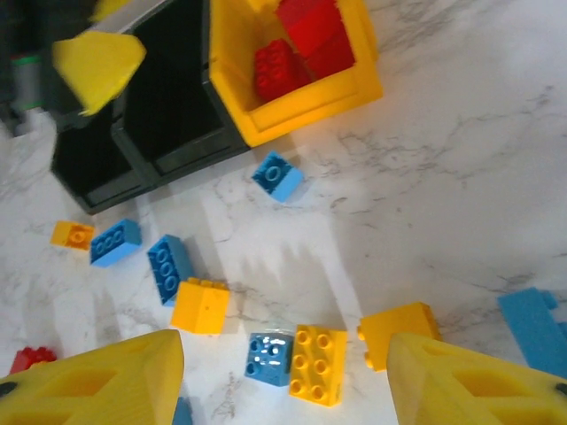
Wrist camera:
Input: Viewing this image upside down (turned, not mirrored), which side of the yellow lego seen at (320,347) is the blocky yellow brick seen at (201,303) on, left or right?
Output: right
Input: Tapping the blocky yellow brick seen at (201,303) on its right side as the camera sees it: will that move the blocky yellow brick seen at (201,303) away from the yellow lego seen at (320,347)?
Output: yes
